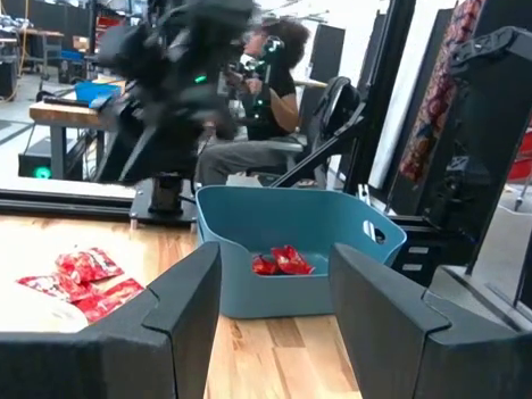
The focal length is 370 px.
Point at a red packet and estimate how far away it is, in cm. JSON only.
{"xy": [88, 266], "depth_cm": 51.9}
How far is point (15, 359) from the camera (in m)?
0.035
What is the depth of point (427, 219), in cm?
84.2
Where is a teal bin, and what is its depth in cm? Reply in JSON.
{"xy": [257, 218], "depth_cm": 59.8}
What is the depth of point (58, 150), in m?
1.686
